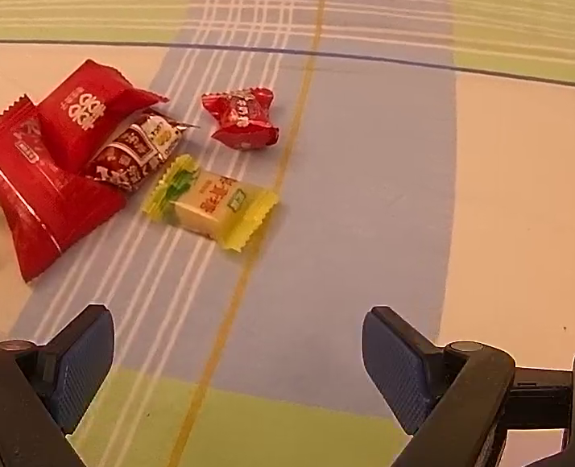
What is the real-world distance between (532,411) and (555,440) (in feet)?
0.272

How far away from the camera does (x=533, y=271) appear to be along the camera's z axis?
20.8 centimetres

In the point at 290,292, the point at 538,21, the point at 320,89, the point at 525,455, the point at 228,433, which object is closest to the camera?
the point at 525,455

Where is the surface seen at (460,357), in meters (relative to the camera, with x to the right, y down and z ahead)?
(0.029, 0.021, 0.097)

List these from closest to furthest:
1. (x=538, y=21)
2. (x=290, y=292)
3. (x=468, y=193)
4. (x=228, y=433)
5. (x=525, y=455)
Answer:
(x=525, y=455) → (x=228, y=433) → (x=290, y=292) → (x=468, y=193) → (x=538, y=21)

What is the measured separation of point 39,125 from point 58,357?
0.537 feet

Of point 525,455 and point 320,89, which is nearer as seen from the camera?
point 525,455

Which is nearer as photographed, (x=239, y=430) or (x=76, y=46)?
(x=239, y=430)

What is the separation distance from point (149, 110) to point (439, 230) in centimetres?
13.9

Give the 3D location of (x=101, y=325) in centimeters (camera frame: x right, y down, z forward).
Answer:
(-3.8, 1.9, 11.9)

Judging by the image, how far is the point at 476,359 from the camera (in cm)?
9.4

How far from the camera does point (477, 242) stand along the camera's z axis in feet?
0.711

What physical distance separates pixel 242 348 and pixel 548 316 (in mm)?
106

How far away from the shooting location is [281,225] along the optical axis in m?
0.227

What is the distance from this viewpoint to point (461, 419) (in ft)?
0.250

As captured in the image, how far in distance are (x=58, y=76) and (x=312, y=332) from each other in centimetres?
19.4

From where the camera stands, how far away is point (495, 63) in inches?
10.94

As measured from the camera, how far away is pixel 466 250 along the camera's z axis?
0.215 metres

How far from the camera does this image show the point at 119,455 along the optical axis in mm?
175

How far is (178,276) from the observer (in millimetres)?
215

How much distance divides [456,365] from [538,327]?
11.3 centimetres

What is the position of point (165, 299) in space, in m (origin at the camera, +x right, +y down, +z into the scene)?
(-0.043, 0.024, 0.209)

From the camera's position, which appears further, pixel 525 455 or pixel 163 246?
pixel 163 246
